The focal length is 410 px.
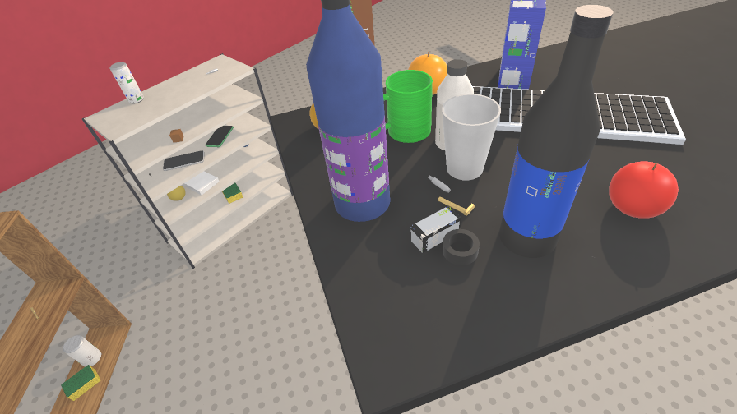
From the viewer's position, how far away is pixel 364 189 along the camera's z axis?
56.9cm

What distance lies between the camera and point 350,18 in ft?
1.436

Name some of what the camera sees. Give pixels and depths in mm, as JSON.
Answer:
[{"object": "bottle", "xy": [349, 112], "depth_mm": 481}, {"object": "hex key", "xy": [456, 206], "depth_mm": 611}, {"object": "box", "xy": [434, 228], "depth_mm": 548}]

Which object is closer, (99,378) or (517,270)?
(517,270)

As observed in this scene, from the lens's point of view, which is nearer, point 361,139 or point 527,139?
point 527,139

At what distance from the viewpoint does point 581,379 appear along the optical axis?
51.80 inches

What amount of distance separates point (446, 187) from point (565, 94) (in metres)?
0.264

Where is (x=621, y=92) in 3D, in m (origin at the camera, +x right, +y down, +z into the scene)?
(0.491, -0.223, 0.796)

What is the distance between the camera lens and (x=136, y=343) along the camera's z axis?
153.9 centimetres

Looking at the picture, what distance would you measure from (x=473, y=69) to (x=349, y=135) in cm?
52.5

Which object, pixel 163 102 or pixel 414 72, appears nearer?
pixel 414 72

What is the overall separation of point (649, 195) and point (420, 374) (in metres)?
0.372

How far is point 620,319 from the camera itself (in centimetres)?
48.2

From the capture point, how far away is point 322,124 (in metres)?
0.510

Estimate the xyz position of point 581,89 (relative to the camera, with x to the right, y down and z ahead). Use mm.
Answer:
(202, -112, 390)

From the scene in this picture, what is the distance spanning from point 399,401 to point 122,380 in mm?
1411

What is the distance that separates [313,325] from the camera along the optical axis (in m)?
1.529

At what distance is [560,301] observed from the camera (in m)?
0.495
